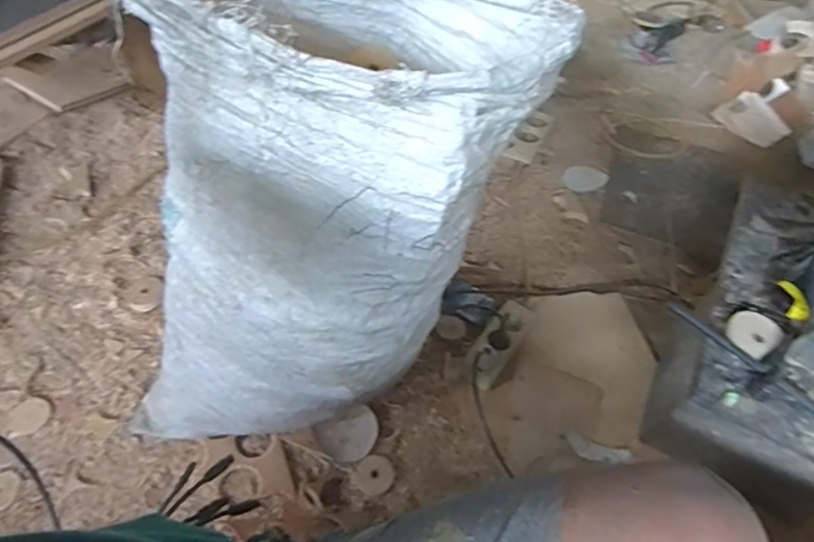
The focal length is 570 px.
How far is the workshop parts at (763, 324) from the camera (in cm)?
62.1
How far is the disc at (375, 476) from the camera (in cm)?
80.2
